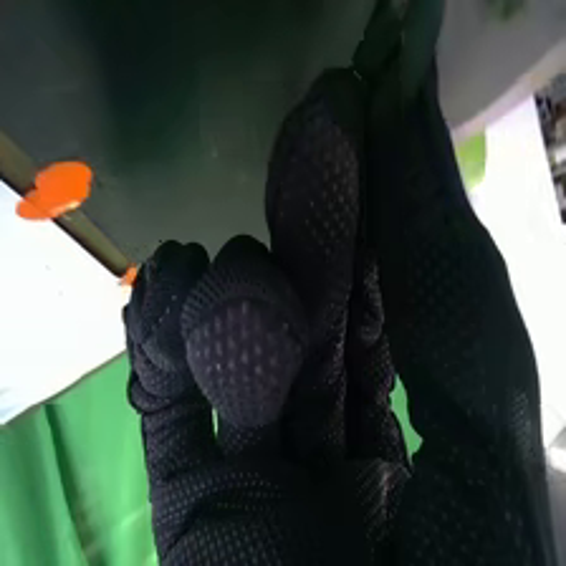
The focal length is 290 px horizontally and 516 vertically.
<question>Along the viewing direction, how far away is the spot at (279, 99) in m? Format: JSON</question>
<answer>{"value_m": 0.099}</answer>
<question>Which one is closer to the lens, the spot at (127, 435) or the spot at (41, 94), in this image? Format: JSON</question>
<answer>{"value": "spot at (41, 94)"}</answer>
<question>Is the spot at (69, 152) set back farther from the camera than the spot at (79, 289)? Format: JSON</question>
<answer>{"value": false}</answer>
<question>Give the depth of the spot at (84, 122) relative to the camera. Measure in m. Format: JSON</question>
<answer>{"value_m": 0.070}</answer>
